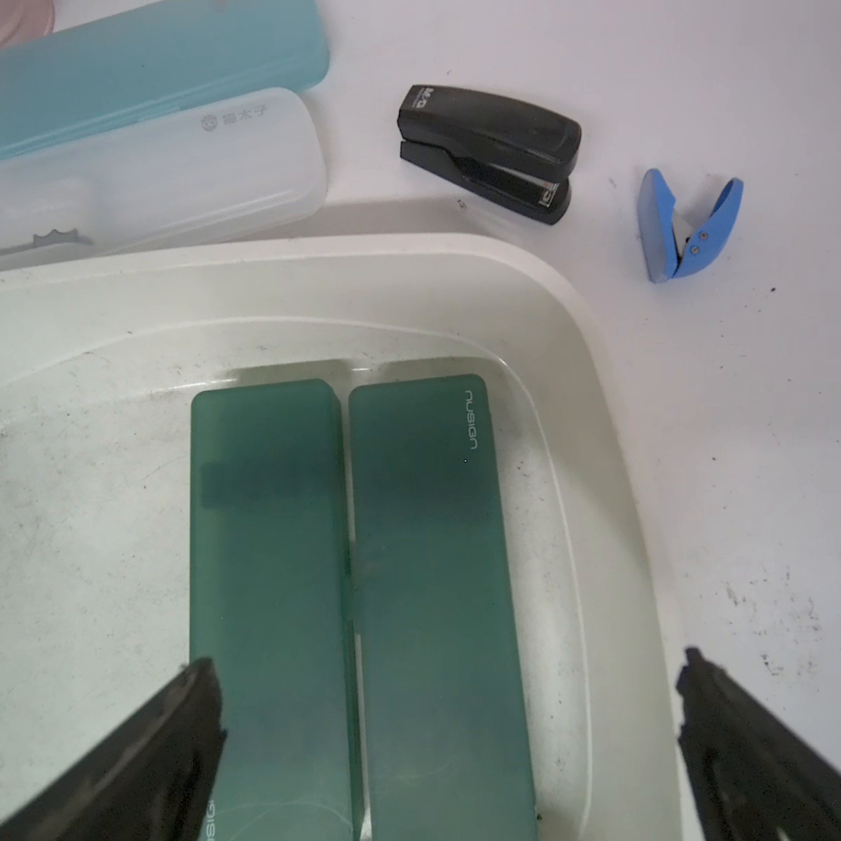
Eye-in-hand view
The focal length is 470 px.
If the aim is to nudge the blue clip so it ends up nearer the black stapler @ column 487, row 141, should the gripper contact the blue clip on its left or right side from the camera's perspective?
Right.
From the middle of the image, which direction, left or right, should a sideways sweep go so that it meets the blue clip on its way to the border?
Right.
